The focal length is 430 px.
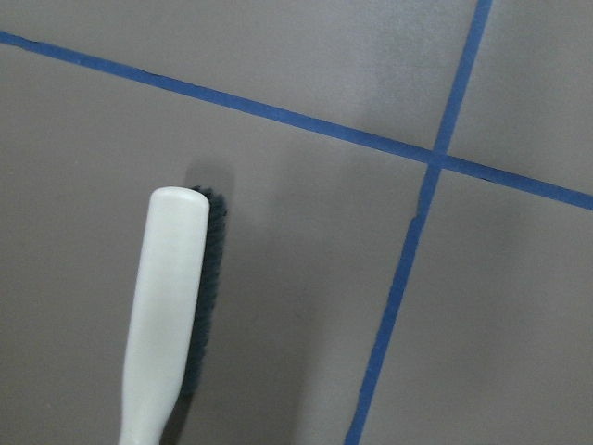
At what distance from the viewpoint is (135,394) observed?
300 millimetres

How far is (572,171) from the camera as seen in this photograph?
302 millimetres

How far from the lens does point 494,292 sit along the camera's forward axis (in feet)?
0.997

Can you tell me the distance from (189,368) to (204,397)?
0.078ft

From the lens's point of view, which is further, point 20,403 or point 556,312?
point 20,403

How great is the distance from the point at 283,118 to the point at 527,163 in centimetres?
18.0

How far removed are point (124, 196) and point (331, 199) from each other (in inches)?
6.31

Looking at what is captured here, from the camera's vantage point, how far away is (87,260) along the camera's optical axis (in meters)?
0.334

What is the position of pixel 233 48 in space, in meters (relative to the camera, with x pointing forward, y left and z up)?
(0.330, 0.049, 0.133)

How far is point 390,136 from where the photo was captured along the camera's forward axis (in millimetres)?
316

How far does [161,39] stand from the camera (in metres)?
0.336

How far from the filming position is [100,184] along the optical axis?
0.336m

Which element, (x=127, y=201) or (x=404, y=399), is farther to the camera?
(x=127, y=201)

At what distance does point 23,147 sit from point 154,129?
4.32 inches

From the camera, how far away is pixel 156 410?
30.0cm

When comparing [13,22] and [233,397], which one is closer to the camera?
[233,397]

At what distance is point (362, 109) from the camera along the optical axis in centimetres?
31.8

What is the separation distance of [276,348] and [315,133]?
0.163 meters

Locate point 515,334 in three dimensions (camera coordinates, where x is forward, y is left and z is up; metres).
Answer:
(0.301, -0.153, -0.080)

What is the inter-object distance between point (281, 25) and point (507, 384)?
31.0 centimetres

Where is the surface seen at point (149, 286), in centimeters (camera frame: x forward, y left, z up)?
(30.2, 10.4, -4.6)
